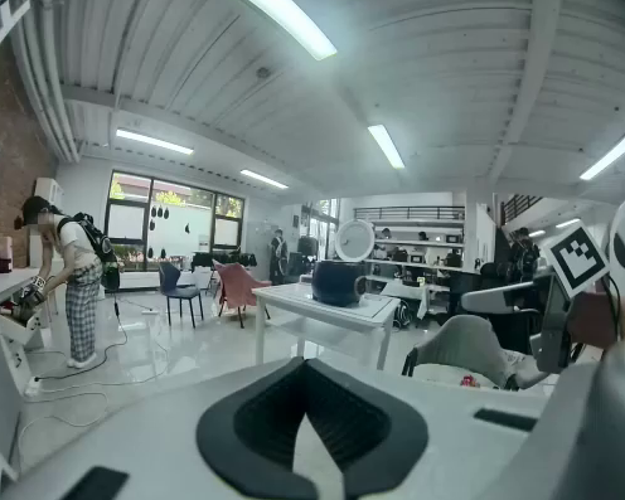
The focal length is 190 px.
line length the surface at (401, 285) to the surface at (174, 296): 333 cm
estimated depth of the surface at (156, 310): 242 cm
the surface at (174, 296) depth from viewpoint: 194 cm
